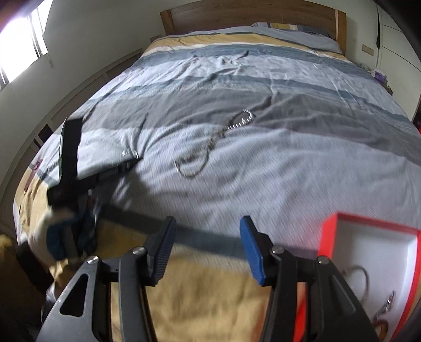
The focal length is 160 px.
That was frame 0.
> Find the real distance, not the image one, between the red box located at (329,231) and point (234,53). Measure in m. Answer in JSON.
{"estimate_m": 0.815}
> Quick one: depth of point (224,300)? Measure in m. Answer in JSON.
{"estimate_m": 0.124}
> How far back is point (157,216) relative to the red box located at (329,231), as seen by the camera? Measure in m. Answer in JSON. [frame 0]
{"estimate_m": 0.073}
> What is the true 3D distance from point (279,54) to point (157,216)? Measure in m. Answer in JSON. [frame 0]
{"estimate_m": 0.841}
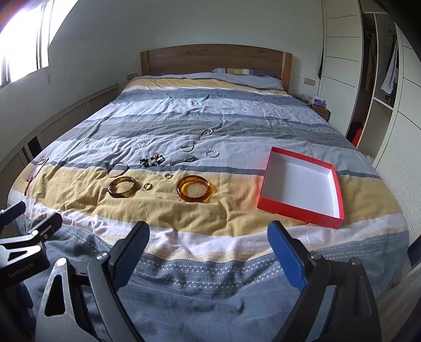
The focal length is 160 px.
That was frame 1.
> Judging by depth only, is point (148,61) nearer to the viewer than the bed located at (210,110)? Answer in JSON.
{"estimate": false}
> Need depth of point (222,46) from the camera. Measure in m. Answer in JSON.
{"estimate_m": 1.403}
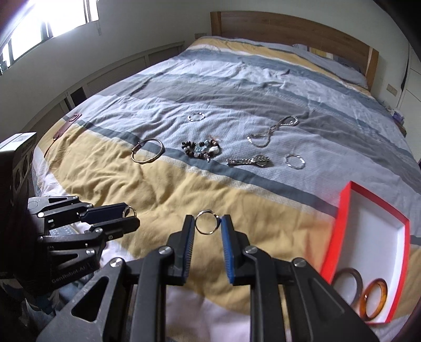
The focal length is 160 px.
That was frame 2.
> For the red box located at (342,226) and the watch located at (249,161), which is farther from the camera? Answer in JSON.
{"estimate": "watch"}
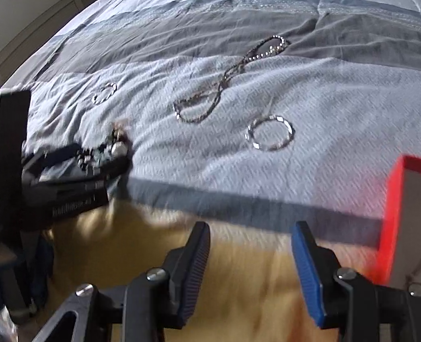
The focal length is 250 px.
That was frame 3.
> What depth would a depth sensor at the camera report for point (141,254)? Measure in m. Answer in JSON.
{"estimate_m": 0.174}
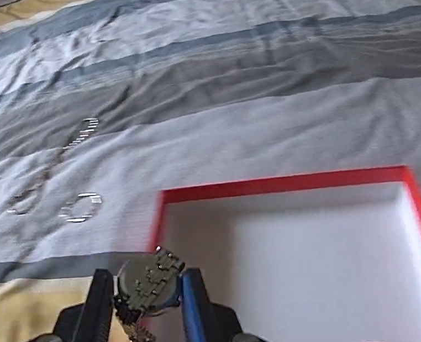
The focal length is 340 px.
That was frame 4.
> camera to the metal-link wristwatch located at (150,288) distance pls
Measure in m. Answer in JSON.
{"estimate_m": 0.110}
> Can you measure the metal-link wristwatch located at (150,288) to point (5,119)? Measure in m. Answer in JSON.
{"estimate_m": 0.543}
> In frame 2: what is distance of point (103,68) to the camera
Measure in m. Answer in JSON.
{"estimate_m": 0.952}
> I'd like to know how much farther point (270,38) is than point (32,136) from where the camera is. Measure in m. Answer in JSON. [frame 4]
{"estimate_m": 0.084}
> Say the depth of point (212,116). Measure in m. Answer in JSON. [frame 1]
{"estimate_m": 0.721}
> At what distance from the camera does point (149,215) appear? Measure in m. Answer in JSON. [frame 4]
{"estimate_m": 0.305}
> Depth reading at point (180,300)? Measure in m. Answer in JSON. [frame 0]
{"estimate_m": 0.128}
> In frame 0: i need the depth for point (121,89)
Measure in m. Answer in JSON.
{"estimate_m": 0.550}
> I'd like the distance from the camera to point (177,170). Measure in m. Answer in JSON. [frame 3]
{"estimate_m": 0.208}
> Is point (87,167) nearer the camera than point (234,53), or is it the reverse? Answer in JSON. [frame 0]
{"estimate": "point (87,167)"}
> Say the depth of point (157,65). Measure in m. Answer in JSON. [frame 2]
{"estimate_m": 0.806}
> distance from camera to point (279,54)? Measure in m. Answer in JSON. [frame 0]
{"estimate_m": 0.555}
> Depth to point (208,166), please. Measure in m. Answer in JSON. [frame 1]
{"estimate_m": 0.429}
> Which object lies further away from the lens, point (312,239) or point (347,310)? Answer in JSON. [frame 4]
{"estimate": "point (312,239)"}
